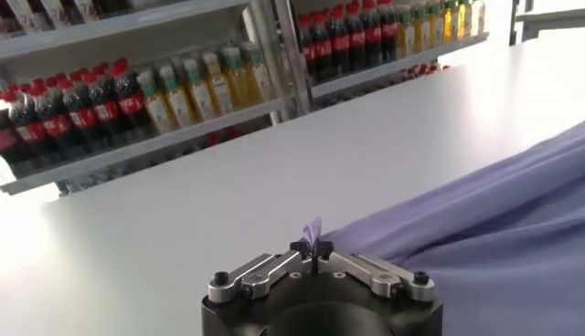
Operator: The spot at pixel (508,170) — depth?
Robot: approximately 28.9 cm
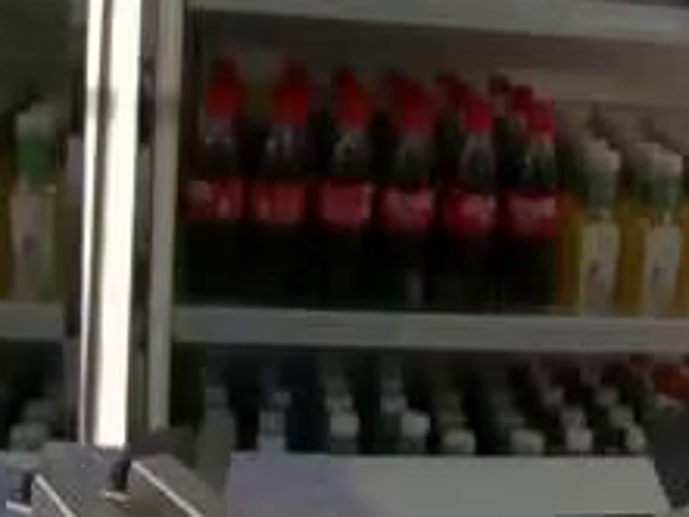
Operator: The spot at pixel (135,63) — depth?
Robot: approximately 97.1 cm
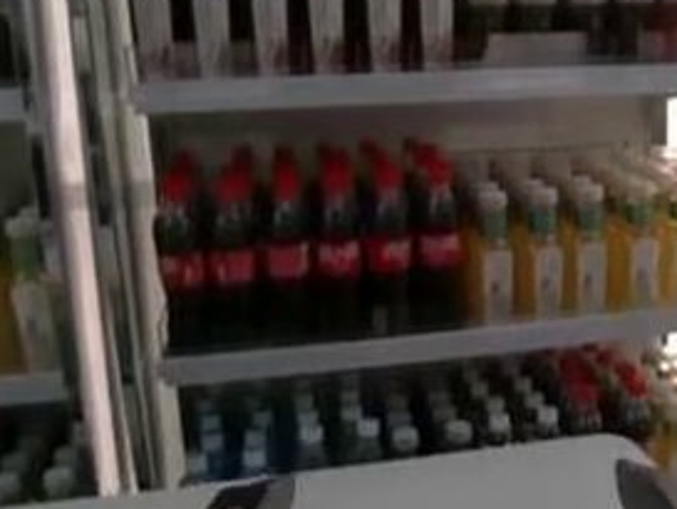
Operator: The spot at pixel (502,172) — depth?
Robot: approximately 130.2 cm
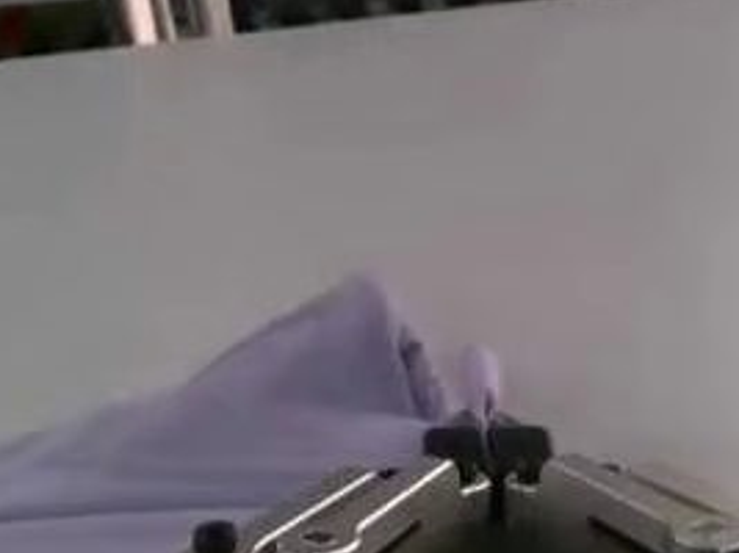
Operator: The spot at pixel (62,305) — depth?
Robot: approximately 34.2 cm
